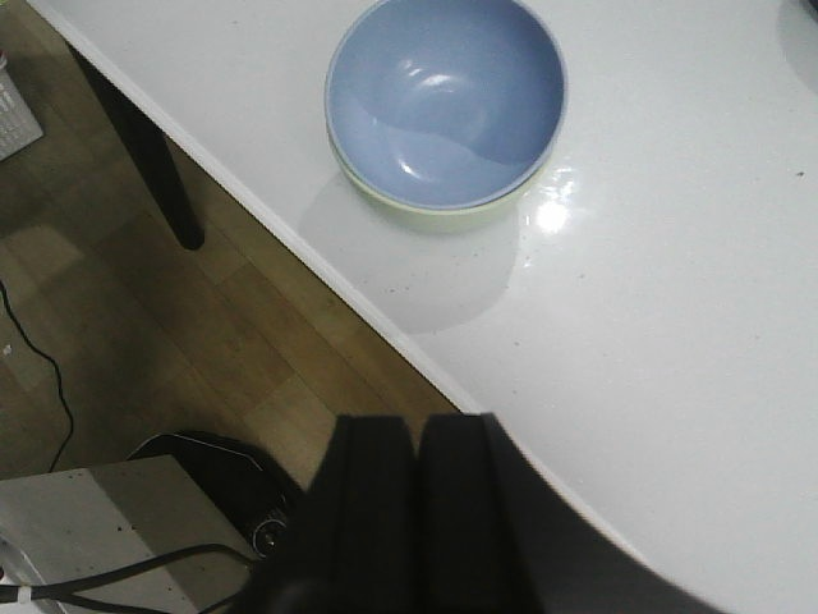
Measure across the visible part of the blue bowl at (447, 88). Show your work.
Physical size ≈ 13.1 cm
Edge pixels: (326, 105), (561, 105)
Apparent size = 561 − 326 = 235 px
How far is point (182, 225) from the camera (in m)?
1.128
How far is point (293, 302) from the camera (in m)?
1.169
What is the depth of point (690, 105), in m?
0.441
